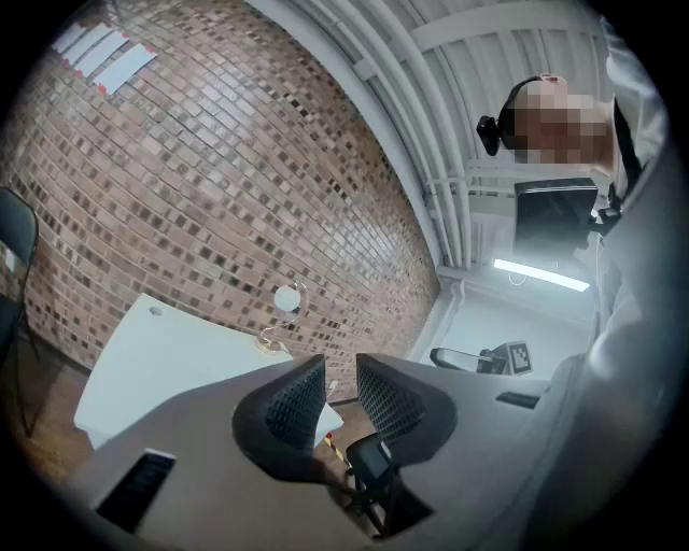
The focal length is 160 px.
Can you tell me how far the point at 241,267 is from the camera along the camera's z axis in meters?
0.745

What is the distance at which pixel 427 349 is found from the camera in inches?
105.08

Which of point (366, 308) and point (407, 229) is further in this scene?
point (407, 229)

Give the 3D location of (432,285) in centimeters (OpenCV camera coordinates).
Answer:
(169.0, 26.5, 275.2)

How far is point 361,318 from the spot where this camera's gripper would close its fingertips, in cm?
145.5

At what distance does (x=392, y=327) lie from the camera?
2031 millimetres

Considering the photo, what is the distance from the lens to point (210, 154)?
1.670 feet

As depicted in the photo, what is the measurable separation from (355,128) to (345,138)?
158 millimetres

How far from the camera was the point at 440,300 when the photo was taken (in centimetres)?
317.1

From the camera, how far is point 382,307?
5.600ft

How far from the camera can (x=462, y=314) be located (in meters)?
2.638

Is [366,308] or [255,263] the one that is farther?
[366,308]

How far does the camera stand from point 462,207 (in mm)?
1409

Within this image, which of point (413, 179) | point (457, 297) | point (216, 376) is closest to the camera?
point (216, 376)

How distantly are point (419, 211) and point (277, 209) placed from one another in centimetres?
165.4

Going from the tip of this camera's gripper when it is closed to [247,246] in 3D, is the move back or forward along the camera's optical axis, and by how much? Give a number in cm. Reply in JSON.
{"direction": "forward", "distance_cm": 62.9}

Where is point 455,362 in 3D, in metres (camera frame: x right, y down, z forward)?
(0.198, 0.156, 0.222)

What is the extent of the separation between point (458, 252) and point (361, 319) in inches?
73.08

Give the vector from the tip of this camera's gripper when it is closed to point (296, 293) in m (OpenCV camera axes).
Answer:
(-0.240, 0.062, 0.719)

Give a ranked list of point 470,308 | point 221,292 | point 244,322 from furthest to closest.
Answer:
1. point 470,308
2. point 244,322
3. point 221,292

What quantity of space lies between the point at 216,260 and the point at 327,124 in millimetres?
1027

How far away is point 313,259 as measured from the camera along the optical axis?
1.012 meters

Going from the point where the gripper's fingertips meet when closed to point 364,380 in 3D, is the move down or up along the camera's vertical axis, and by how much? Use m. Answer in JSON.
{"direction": "down", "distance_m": 0.020}

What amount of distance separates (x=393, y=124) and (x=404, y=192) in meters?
0.710

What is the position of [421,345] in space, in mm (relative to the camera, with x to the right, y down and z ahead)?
(1641, 1522, 2924)

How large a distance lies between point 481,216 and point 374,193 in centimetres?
137.9
